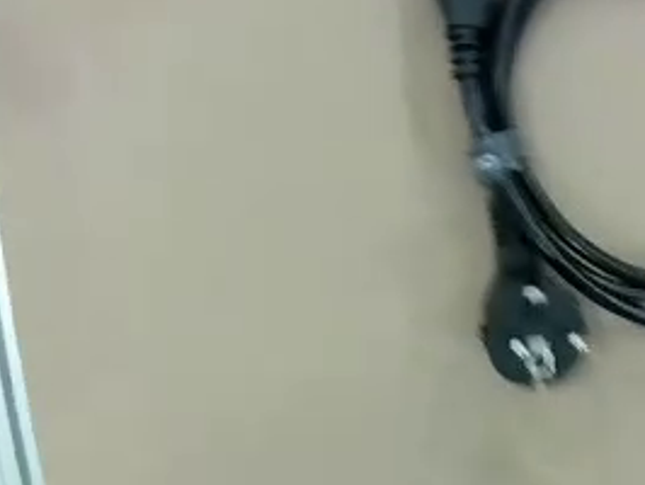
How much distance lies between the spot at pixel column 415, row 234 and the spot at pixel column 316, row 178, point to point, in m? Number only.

0.041

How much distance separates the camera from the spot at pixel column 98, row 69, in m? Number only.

0.326

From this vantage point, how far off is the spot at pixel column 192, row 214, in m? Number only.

0.323

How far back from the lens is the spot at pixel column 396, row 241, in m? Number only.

0.317

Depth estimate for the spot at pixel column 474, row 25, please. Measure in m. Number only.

0.297

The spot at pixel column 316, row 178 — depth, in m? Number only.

0.320

